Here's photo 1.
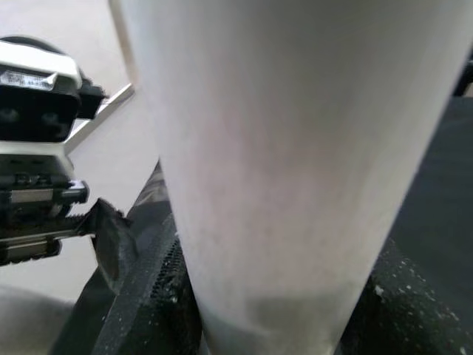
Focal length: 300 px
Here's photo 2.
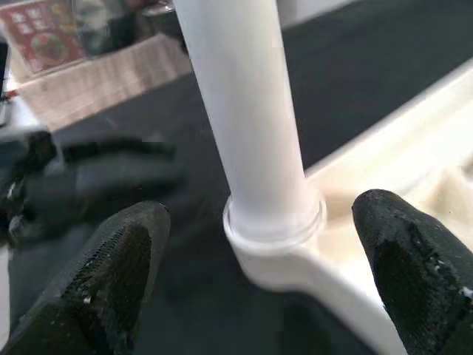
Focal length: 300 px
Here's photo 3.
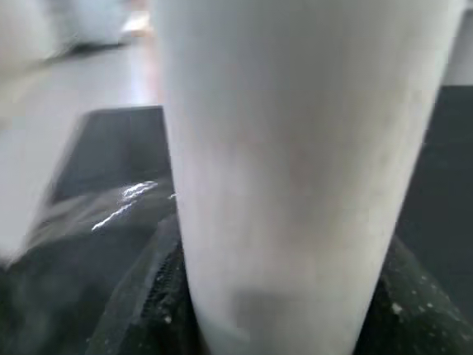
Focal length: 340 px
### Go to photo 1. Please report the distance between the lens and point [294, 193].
roughly 4.8 centimetres

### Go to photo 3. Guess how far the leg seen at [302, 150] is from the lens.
roughly 5.0 centimetres

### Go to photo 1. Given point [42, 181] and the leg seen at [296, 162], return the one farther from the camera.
point [42, 181]

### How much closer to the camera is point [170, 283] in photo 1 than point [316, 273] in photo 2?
9.4 centimetres

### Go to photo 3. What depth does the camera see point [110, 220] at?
roughly 22.4 centimetres

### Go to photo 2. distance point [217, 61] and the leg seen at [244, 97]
roughly 1.8 centimetres

